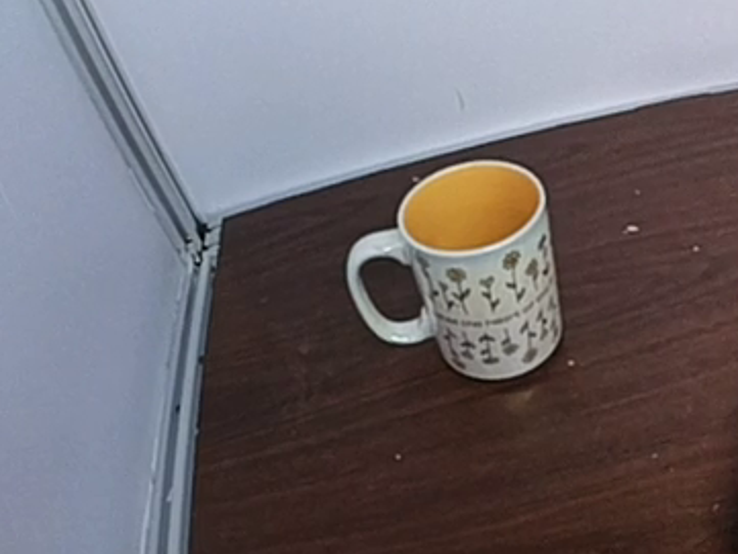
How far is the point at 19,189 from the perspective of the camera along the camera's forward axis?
455 millimetres

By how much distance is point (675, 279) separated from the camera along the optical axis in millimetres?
467

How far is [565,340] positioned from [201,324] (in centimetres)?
31.8

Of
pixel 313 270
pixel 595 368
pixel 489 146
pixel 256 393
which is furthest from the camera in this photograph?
pixel 489 146

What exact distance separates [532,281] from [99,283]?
0.344 metres

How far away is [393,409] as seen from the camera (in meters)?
0.461

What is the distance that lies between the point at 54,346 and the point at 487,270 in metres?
0.299

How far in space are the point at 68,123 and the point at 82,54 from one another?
8.5 cm

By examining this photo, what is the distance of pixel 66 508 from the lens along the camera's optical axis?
15.66 inches

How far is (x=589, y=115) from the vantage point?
0.671 meters

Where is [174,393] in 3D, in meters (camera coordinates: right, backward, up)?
(-0.161, -0.547, -0.093)

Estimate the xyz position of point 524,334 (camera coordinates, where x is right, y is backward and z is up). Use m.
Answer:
(0.096, -0.418, -0.035)

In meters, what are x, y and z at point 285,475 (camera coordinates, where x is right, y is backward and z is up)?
(-0.058, -0.448, -0.132)

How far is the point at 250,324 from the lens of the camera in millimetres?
570

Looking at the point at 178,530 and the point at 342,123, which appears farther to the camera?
the point at 342,123

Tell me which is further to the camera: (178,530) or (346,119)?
(346,119)

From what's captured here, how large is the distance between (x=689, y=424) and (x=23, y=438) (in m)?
0.411

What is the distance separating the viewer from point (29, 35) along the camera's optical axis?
0.508 metres

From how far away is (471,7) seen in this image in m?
0.607

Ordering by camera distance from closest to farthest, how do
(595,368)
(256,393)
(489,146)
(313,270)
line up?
(595,368), (256,393), (313,270), (489,146)

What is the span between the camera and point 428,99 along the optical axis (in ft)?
2.183

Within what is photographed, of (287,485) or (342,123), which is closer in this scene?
(287,485)

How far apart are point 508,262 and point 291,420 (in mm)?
201
